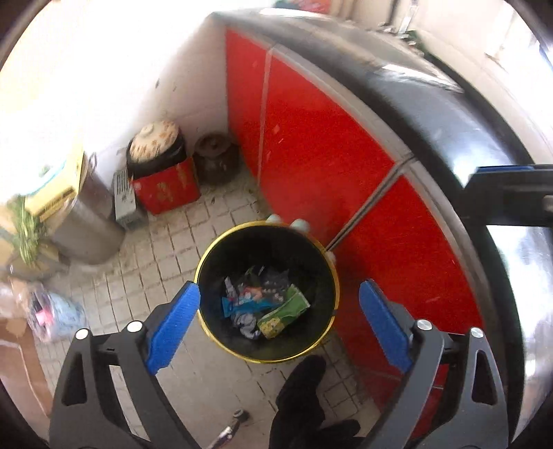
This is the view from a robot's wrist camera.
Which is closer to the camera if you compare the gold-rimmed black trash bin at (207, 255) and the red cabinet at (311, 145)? the gold-rimmed black trash bin
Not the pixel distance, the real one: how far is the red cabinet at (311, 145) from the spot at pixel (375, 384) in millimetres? about 738 mm
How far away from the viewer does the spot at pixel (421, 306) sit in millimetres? about 255 mm
